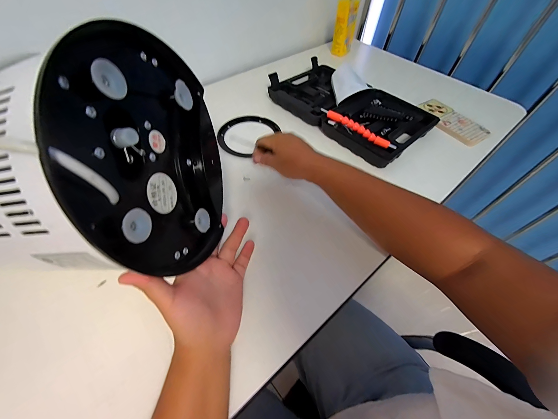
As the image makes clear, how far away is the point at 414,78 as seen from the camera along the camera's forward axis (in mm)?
855

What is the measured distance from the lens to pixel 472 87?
2.332 feet

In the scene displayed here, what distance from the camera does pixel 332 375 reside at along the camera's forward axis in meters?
0.45

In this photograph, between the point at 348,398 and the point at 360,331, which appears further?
the point at 360,331

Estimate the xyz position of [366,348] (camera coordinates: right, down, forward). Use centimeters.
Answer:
(15.9, 25.6, 44.6)

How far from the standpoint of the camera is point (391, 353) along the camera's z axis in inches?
17.28

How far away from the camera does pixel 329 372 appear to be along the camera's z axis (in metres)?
0.45

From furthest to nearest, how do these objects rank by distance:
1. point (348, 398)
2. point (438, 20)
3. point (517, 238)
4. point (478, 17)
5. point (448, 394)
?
point (517, 238)
point (438, 20)
point (478, 17)
point (348, 398)
point (448, 394)

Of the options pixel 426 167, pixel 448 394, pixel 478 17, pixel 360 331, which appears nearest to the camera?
pixel 448 394

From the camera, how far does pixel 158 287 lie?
0.21 meters

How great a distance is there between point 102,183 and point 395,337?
55.1 centimetres

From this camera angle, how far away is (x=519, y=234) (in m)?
1.16

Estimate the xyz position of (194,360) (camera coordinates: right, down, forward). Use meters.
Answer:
(-0.076, 0.135, 0.214)

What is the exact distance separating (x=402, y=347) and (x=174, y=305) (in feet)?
1.45

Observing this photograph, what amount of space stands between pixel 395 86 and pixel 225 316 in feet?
3.44

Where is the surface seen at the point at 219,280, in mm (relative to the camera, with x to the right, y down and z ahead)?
(-66, 78, 264)

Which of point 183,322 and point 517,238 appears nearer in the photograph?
point 183,322

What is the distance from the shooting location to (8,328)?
1.109ft

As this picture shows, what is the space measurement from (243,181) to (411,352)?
44.3cm

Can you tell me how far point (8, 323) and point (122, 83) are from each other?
1.340 feet

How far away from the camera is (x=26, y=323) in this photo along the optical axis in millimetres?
355

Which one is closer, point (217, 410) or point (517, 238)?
point (217, 410)

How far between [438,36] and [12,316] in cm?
124.2
